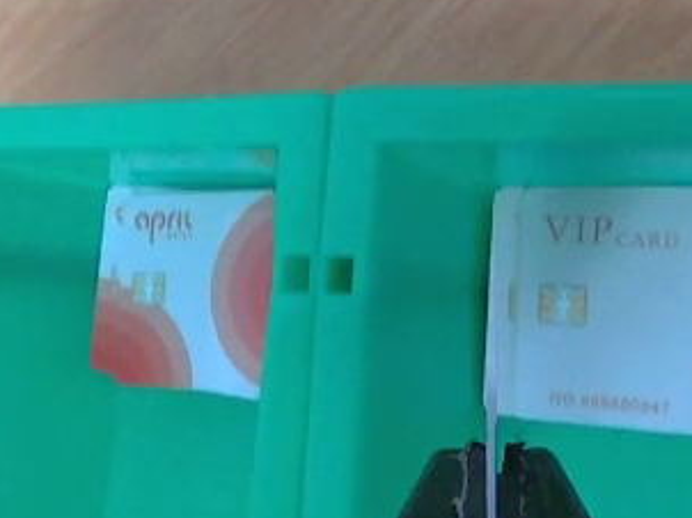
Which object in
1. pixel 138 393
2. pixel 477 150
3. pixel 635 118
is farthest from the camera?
pixel 138 393

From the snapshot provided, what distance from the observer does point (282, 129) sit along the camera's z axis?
17.6 cm

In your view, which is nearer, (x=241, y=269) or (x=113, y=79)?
(x=241, y=269)

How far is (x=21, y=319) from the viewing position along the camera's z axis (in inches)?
9.97

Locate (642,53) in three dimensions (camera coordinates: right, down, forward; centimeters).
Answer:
(7.6, -5.2, 22.0)

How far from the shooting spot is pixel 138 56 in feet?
0.971

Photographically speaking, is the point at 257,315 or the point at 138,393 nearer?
the point at 257,315

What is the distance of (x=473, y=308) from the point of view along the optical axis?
0.686ft

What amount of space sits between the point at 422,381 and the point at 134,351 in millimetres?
109

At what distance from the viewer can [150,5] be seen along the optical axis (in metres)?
0.296

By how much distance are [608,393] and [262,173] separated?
93mm

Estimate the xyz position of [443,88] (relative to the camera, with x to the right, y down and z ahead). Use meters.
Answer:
(0.018, -0.031, 0.160)

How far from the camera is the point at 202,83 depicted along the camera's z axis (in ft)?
0.929

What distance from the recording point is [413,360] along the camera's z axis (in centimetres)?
18.0

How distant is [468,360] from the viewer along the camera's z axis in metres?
0.207

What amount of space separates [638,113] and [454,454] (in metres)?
0.078

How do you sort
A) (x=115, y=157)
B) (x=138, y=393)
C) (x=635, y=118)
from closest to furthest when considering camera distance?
1. (x=635, y=118)
2. (x=115, y=157)
3. (x=138, y=393)

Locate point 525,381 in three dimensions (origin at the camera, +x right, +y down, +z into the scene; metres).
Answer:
(0.041, 0.028, 0.206)

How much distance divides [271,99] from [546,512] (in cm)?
11.8

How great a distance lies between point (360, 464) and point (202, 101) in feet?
0.256

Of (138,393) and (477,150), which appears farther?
(138,393)

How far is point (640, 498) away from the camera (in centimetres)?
21.0

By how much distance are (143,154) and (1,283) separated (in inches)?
2.85
